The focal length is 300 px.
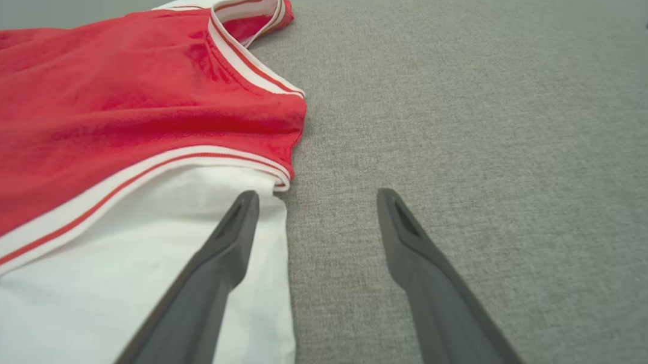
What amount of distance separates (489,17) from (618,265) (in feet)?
0.70

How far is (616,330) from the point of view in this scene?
0.11 meters

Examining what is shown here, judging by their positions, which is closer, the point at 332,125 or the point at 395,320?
the point at 395,320

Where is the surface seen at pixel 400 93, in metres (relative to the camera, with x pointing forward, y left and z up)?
(0.186, -0.047, 0.055)

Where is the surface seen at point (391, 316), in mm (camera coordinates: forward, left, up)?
(113, -25, -50)

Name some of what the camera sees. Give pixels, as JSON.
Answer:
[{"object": "shirt", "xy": [255, 124]}]

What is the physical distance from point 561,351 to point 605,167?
9.8 cm

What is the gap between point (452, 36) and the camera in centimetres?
22.8

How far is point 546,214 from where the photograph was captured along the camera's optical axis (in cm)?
13.5

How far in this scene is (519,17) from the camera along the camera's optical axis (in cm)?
24.9

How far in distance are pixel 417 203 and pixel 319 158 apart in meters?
0.05

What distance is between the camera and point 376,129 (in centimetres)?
16.7

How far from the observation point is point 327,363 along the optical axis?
105 mm

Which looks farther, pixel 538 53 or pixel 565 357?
pixel 538 53

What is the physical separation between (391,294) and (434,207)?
4.6 cm

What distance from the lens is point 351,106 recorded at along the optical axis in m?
0.18

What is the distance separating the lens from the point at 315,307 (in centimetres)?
11.5
